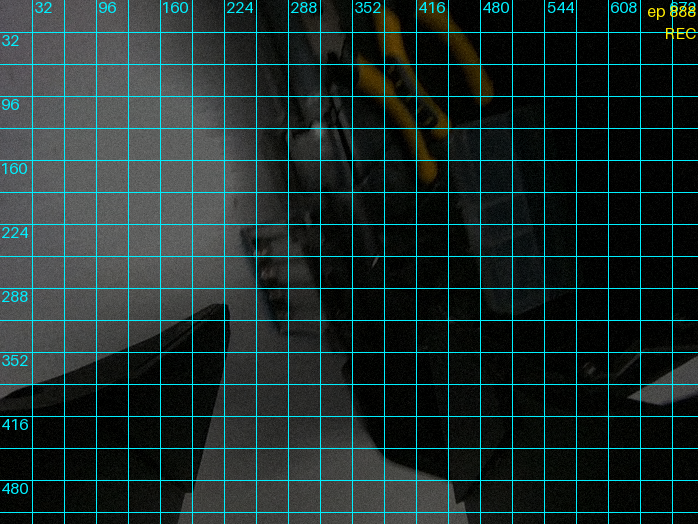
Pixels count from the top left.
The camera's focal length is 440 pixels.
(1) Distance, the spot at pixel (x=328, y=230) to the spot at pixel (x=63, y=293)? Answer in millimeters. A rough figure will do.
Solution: 162 mm
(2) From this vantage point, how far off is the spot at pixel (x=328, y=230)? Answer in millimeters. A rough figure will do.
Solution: 158 mm
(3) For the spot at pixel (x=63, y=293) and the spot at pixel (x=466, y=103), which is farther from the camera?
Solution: the spot at pixel (x=466, y=103)
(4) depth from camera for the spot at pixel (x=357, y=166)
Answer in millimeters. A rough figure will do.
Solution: 267 mm
